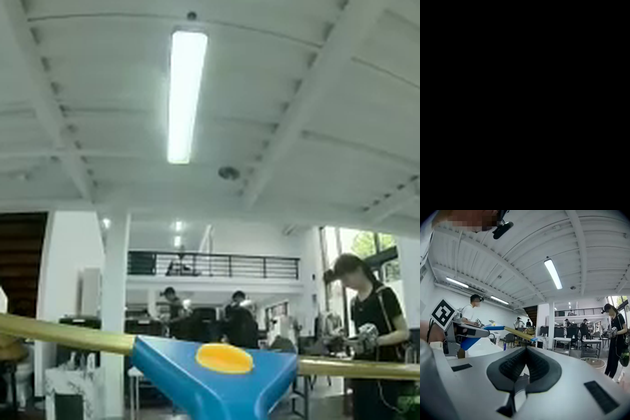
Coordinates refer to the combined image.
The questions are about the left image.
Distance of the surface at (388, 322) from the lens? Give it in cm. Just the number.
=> 137
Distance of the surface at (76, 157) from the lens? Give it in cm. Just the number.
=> 297
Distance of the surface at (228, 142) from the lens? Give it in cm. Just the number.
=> 296
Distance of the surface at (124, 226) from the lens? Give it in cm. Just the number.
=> 348
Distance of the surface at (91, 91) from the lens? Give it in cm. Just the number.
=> 231
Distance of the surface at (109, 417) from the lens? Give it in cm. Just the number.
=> 243
